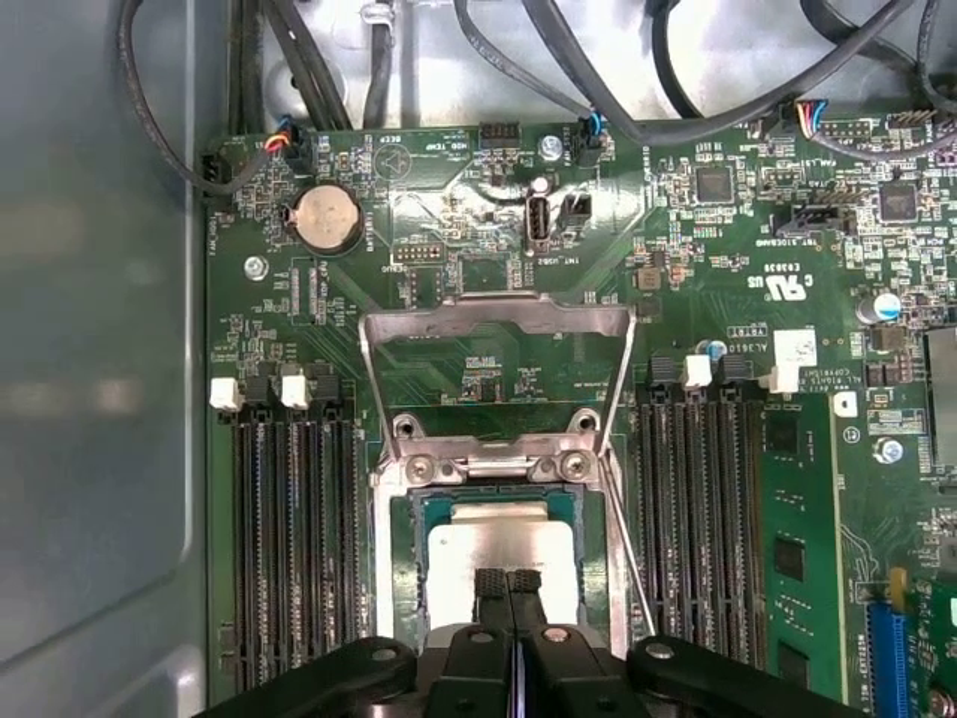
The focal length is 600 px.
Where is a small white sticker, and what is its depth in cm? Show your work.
Pixel: (796, 344)
Opposite edges: (775, 347), (815, 347)
Size in the image = 815 − 775 = 40 px
Real size ≈ 1.3 cm
Distance from the camera = focal length × real size / size in the image = 600 × 1.3 / 40 = 19.5 cm
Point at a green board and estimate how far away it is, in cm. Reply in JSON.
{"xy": [696, 240], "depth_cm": 18.7}
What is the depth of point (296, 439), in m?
0.181
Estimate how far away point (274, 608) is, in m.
0.179
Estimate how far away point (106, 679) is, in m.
0.137
